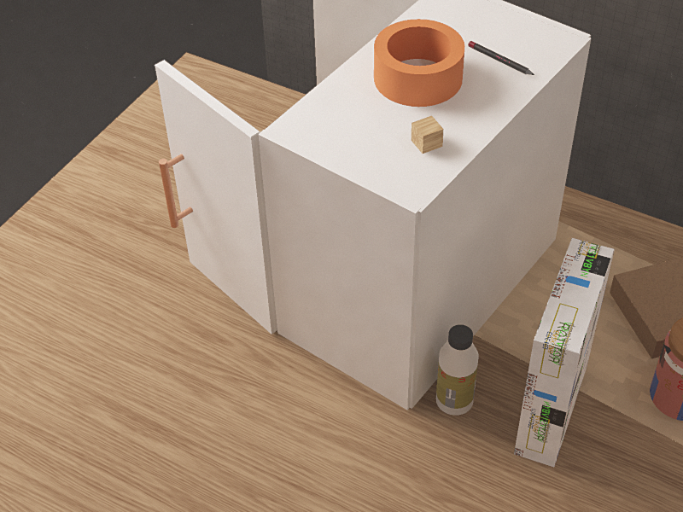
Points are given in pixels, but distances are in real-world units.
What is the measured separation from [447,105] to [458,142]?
2.63 inches

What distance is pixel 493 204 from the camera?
53.84 inches

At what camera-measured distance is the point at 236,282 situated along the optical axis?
1.542 metres

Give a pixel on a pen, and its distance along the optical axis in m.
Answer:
(499, 58), 1.358 m

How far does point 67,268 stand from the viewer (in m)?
1.642

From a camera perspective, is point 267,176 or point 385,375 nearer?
point 267,176

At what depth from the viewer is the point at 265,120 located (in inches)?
73.16

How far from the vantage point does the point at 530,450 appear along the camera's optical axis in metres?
1.390

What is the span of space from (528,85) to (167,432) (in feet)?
2.073

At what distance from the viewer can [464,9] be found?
4.722 feet

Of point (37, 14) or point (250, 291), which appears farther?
point (37, 14)

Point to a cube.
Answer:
[427, 134]

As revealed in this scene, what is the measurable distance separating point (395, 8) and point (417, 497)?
2.176 ft

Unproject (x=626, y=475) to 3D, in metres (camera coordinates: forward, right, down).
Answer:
(1.387, 0.354, 0.273)

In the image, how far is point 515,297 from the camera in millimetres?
1587

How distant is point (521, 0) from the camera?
187.0 cm

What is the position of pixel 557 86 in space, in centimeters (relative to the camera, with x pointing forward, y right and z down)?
(137.1, 26.6, -20.8)

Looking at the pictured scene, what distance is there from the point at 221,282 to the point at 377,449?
34.4 cm

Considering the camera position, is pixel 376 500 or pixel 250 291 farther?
pixel 250 291
